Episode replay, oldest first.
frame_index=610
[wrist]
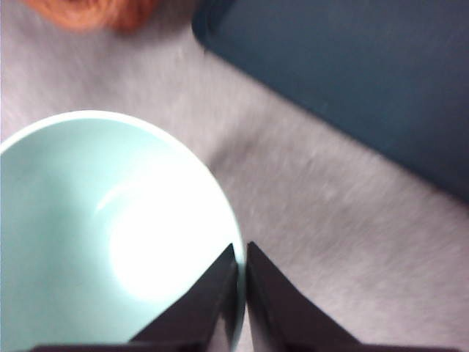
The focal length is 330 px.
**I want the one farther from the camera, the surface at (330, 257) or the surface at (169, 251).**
The surface at (330, 257)

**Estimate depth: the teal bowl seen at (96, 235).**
About 16.9 centimeters

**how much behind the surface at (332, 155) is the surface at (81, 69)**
About 5.3 centimeters

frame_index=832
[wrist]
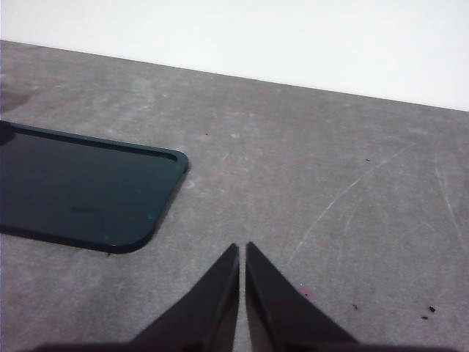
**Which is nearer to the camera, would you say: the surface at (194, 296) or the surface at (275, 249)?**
The surface at (194, 296)

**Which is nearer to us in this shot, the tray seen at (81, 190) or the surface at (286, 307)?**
The surface at (286, 307)

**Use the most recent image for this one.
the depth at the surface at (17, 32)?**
About 69.7 centimeters

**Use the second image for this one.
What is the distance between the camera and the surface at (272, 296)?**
About 8.3 centimeters

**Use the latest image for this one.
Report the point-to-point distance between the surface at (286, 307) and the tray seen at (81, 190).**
About 29.2 centimeters

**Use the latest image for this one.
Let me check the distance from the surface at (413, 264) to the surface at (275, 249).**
About 12.2 centimeters

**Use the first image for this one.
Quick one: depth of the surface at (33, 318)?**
About 14.5 centimeters

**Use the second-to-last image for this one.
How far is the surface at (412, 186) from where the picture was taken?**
About 21.3 centimeters

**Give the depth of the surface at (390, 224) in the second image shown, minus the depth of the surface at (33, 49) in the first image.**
4.5 centimeters

